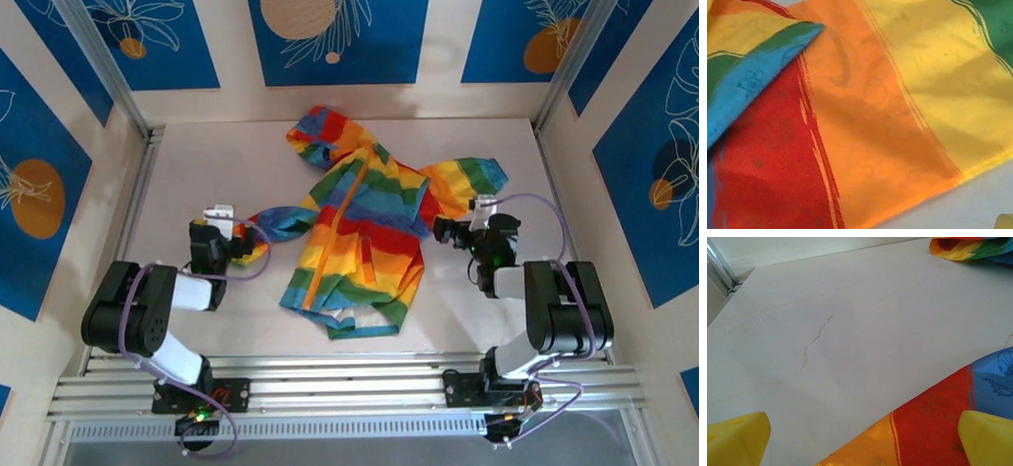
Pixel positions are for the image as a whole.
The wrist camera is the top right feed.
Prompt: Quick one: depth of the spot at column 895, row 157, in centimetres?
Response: 17.7

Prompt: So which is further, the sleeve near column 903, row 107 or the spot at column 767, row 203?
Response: sleeve near column 903, row 107

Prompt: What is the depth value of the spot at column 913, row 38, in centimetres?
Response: 22.8

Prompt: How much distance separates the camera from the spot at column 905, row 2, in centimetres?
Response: 24.9

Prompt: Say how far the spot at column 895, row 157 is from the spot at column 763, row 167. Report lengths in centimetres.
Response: 6.7

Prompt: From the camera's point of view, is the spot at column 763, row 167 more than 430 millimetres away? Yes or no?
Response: no

